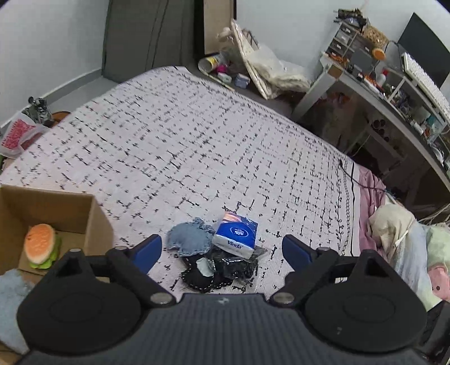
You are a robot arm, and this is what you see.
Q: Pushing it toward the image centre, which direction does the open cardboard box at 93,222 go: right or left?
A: right
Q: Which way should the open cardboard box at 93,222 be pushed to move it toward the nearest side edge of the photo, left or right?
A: left
